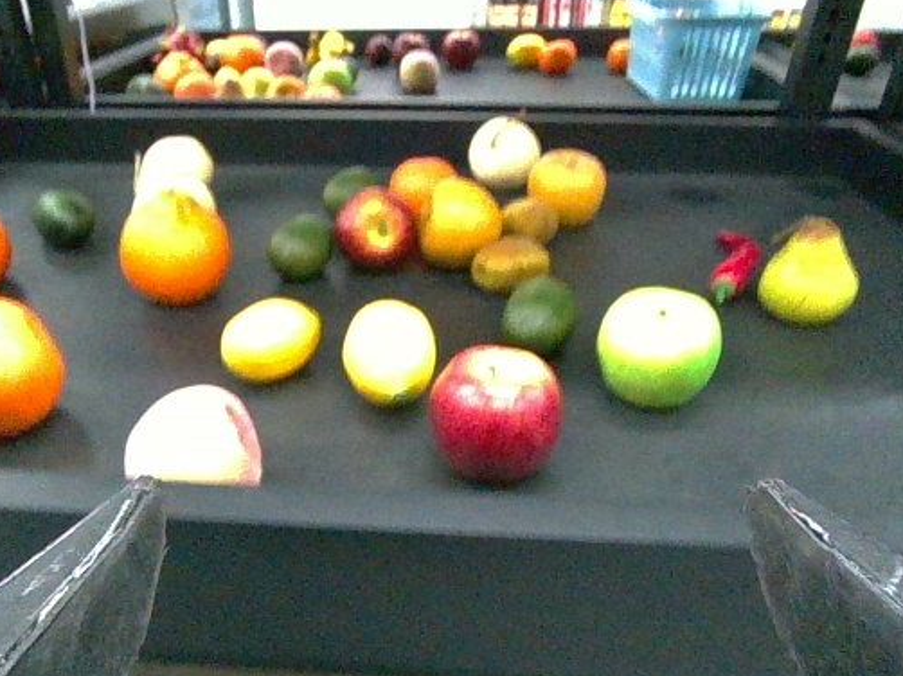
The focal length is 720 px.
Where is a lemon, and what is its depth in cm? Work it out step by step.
Location: (389, 353)
Opposite edges: (342, 353), (438, 353)
Size in pixels = 438 − 342 = 96 px
Physical size ≈ 6.9 cm
Depth = focal length × physical size / size in pixels = 720 × 6.9 / 96 = 51.8 cm
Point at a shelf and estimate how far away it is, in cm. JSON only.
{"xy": [824, 446], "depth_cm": 48.7}
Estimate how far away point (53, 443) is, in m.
0.481
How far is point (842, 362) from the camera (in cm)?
57.5
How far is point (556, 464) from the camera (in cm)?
46.7
